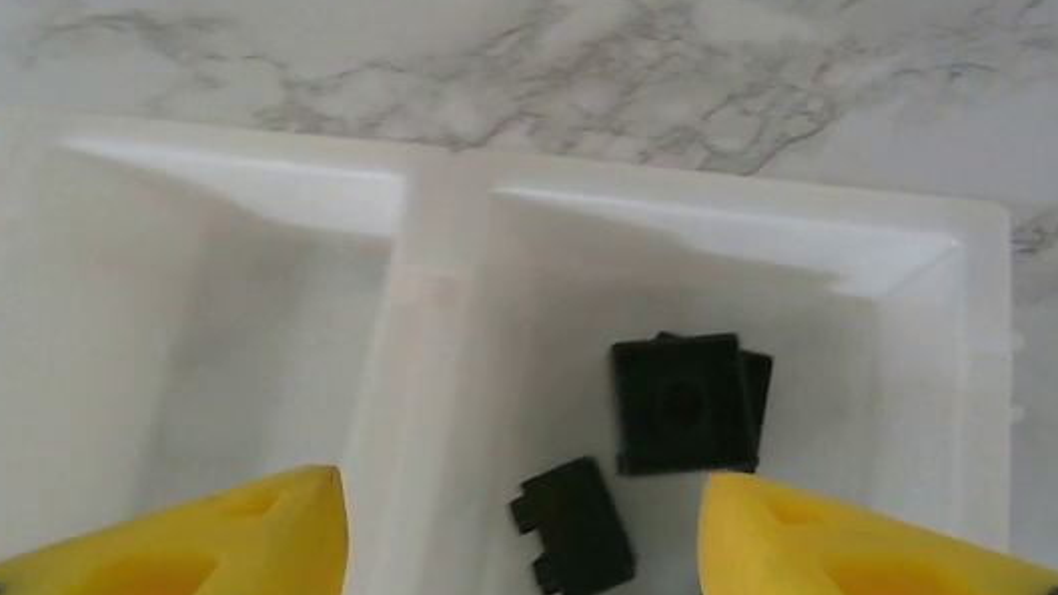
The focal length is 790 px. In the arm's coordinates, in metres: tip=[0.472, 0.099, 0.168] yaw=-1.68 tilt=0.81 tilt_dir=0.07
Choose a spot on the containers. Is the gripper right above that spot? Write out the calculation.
Containers: at (439, 201)
Where the gripper would land: (609, 510)
Error right in the picture ~ -0.033 m
Error up in the picture ~ 0.068 m
Picture right, in the arm's axes = (cos(yaw), sin(yaw)) = (cos(-1.68), sin(-1.68)) = (-0.109, -0.994)
Picture up, in the arm's axes = (-sin(yaw), cos(yaw)) = (0.994, -0.109)
Move = error right * picture right + error up * picture up = -0.033 * (-0.109, -0.994) + 0.068 * (0.994, -0.109) = (0.071, 0.025) m
Goal = tip + move = (0.472, 0.099) + (0.071, 0.025) = (0.543, 0.124) m
Length of the move = sqrt(0.071**2 + 0.025**2) = 0.075 m
Lined up (within 0.02 m)? 0.075 >= 0.02, so no
